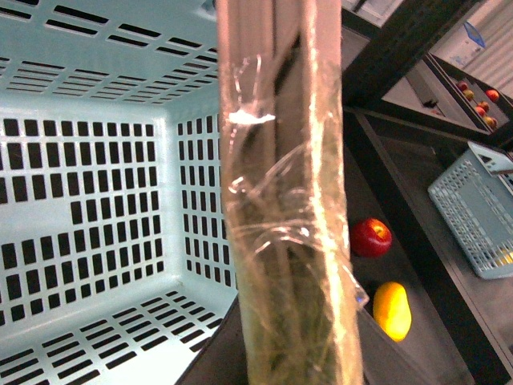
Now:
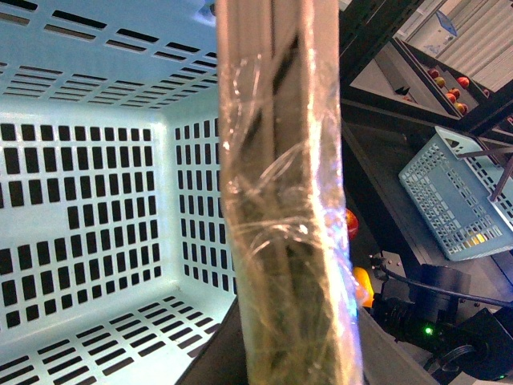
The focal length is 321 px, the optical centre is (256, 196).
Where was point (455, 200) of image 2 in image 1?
[487, 216]
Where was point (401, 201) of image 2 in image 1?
[430, 216]
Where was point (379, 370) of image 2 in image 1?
on the gripper
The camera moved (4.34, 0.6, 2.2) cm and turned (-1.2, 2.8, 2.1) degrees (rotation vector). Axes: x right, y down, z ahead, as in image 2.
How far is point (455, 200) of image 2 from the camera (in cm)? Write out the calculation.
In image 1: (487, 216)
Lens distortion: small
With the camera's turn undone = (487, 216) rotated by (1.2, -2.8, -2.1) degrees = (464, 201)
Parallax in x = 464 − 455 = 9 px, too small to triangulate
Depth ≈ 93.5 cm
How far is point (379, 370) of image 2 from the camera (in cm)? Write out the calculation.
In image 1: it moves with the camera, so can't triangulate
Depth ≈ 5.7 cm
